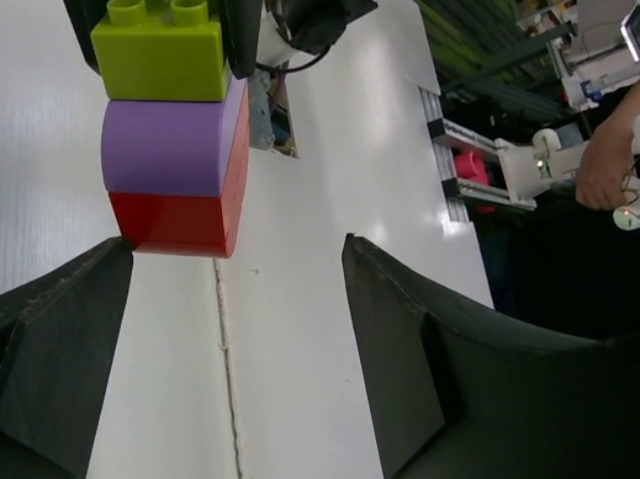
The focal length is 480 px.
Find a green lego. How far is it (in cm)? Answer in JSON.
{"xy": [157, 40], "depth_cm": 11.7}
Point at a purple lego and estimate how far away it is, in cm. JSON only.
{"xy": [162, 147], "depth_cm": 12.2}
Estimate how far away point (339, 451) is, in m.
0.443
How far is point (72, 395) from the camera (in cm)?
10.5
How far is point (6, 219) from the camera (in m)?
0.297
